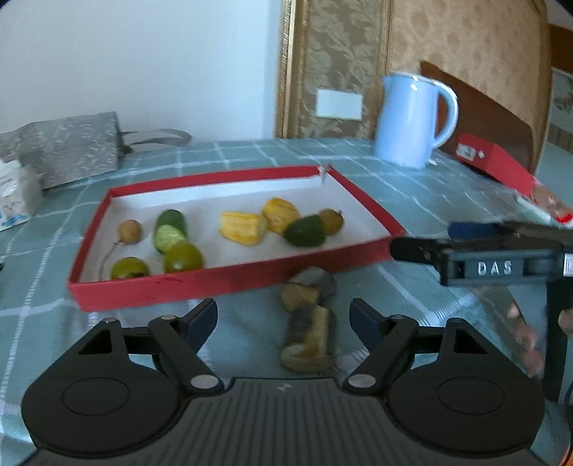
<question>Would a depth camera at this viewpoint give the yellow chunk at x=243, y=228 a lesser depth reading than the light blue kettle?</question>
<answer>Yes.</answer>
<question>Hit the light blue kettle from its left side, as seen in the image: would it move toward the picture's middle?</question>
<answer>No.</answer>
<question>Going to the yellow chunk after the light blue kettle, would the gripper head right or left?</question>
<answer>Left.</answer>
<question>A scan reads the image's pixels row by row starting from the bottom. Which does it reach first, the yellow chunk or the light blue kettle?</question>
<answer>The yellow chunk.</answer>
